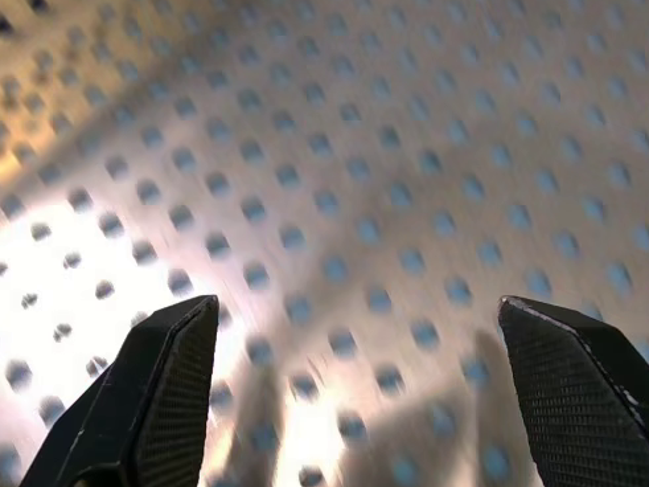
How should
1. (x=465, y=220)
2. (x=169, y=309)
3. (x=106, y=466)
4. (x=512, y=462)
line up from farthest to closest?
1. (x=465, y=220)
2. (x=512, y=462)
3. (x=169, y=309)
4. (x=106, y=466)

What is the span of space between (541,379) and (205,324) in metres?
0.059

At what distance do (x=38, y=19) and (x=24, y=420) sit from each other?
0.452ft

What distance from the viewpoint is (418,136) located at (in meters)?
0.168

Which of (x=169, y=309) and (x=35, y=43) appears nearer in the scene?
(x=169, y=309)

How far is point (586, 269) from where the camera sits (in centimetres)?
14.5

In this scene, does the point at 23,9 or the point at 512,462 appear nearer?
the point at 512,462

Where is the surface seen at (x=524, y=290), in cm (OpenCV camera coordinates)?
(5.4, 1.3, 14.2)

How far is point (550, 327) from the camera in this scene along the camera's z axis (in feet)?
0.282

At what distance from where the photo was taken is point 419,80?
179 millimetres

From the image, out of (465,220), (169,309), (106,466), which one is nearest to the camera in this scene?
(106,466)

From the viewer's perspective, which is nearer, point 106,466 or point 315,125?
point 106,466

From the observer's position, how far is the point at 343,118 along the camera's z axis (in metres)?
0.172

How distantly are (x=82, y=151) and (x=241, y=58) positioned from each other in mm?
64

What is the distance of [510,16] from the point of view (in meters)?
0.195

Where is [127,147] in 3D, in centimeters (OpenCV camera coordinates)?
(-6.3, -3.0, 16.3)

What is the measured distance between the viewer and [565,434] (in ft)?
0.258

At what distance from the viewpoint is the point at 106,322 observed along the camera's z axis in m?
0.135

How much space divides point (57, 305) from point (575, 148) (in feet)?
0.526

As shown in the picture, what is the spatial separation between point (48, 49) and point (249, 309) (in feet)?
0.400

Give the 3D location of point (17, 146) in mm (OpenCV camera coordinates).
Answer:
(-99, -31, 162)

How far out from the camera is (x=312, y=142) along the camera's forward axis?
0.167 metres
